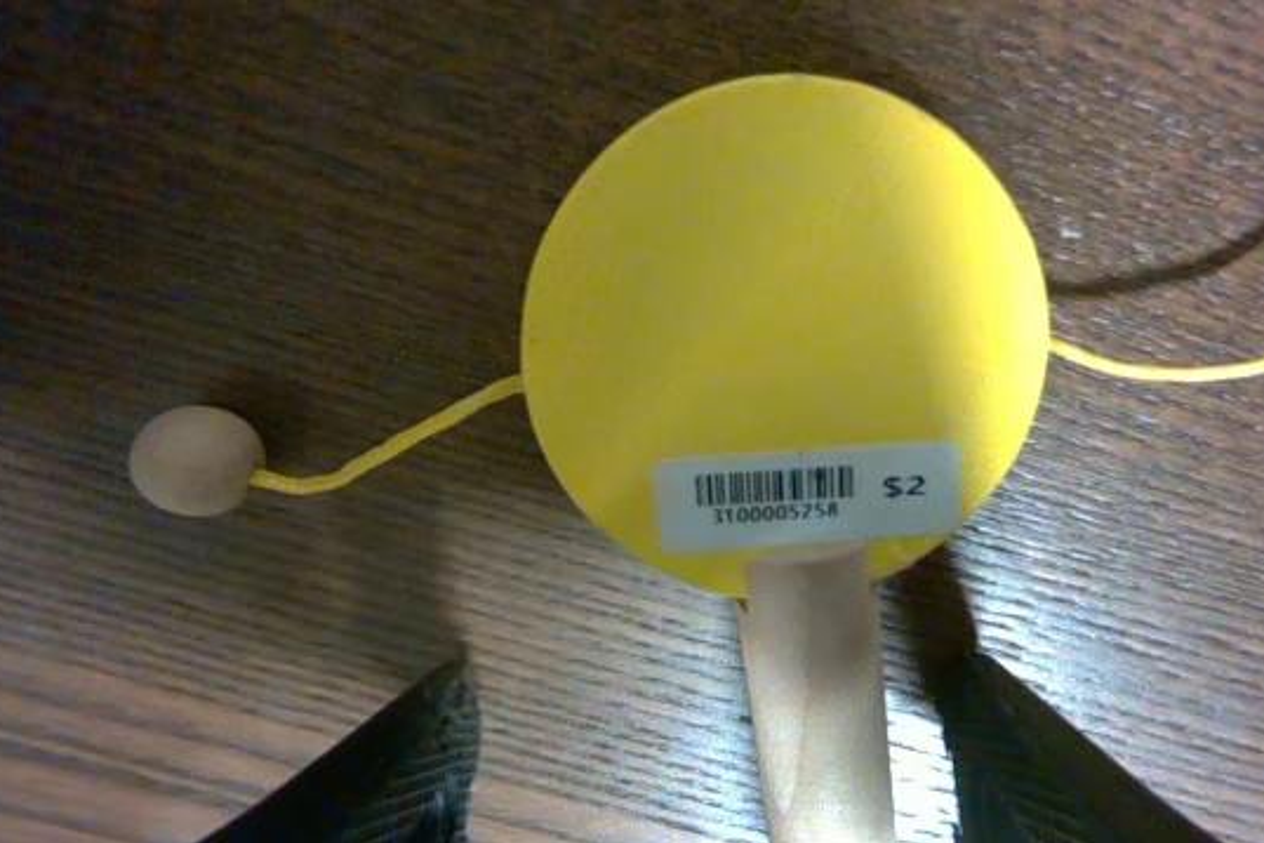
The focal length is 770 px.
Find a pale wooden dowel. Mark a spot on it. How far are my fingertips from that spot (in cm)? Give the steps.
Where the fingertips would meet: at (690, 701), depth ~ 9.5 cm
Pale wooden dowel: at (810, 632), depth ~ 7.7 cm
Ahead = object depth - fingertip depth = 7.7 - 9.5 = -1.8 cm
Right of the fingertips ~ 1.2 cm
Down from the fingertips ~ -1.4 cm
Total distance = sqrt(ahead**2 + right**2 + down**2) = sqrt((-1.8)**2 + 1.2**2 + (-1.4)**2) = 2.6 cm
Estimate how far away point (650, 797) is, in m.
0.102
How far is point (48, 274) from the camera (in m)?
0.080
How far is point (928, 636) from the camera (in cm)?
9.5
